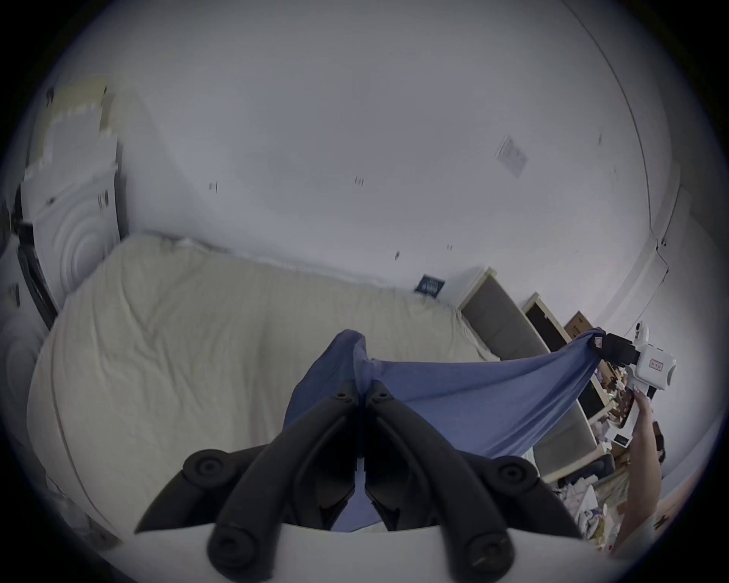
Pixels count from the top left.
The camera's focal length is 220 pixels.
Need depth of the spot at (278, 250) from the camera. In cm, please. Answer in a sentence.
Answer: In this image, the depth of the spot at (278, 250) is roughly 100.2 centimetres.
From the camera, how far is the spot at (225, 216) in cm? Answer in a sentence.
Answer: In camera coordinates, the spot at (225, 216) has a depth of 84.1 centimetres.
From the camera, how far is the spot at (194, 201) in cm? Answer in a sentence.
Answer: The spot at (194, 201) sits 75.8 centimetres from the camera.
